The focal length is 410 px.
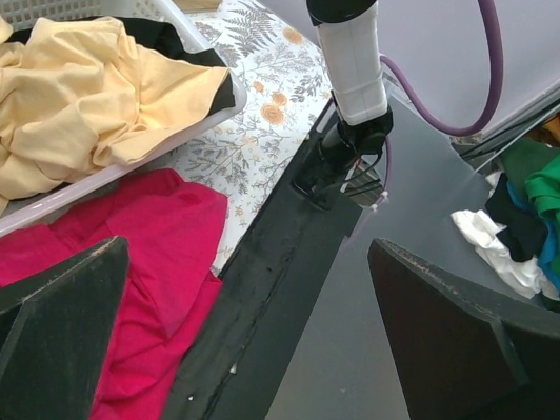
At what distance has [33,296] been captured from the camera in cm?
8.7

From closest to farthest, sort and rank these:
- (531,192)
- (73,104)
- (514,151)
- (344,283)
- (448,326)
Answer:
1. (448,326)
2. (73,104)
3. (344,283)
4. (531,192)
5. (514,151)

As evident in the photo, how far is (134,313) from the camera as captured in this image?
383mm

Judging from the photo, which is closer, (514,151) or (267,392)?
(267,392)

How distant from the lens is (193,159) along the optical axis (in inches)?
21.38

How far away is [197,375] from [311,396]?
0.444 feet

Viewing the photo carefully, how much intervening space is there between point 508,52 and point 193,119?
0.597 m

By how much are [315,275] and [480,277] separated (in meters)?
0.318

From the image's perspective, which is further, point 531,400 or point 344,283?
point 344,283

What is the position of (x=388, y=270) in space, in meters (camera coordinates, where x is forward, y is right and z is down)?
(0.132, 0.034, 0.019)

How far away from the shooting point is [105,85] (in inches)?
16.55

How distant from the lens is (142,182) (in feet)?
1.564

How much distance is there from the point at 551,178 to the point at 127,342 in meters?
0.664

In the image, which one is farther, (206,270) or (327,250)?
(327,250)

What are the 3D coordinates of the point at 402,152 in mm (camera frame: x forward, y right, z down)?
(758, 221, -105)

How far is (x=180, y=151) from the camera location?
53.9cm

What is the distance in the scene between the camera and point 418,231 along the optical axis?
26.84 inches

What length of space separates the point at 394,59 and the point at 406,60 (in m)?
0.024

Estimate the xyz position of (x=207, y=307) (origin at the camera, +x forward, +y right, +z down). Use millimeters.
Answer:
(440, -77, 104)

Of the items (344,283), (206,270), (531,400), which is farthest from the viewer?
(344,283)

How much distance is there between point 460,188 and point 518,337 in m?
0.776

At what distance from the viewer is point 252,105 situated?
638 mm

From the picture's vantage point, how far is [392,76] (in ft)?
2.736
